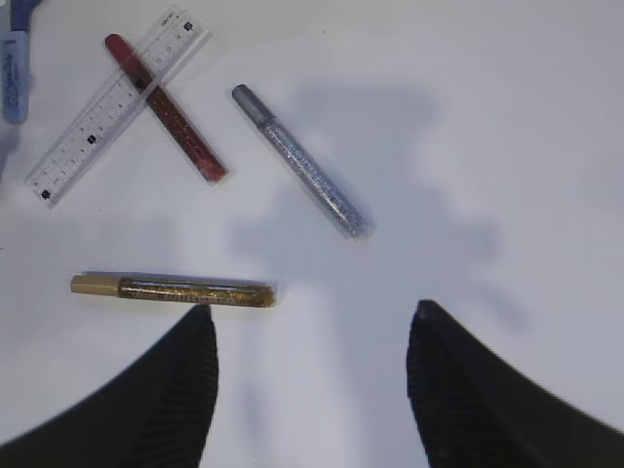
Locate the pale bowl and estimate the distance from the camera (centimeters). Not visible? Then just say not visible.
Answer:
not visible
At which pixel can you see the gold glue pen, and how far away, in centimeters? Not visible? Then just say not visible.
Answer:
(176,289), 30.0 cm
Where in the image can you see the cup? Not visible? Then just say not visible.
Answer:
not visible
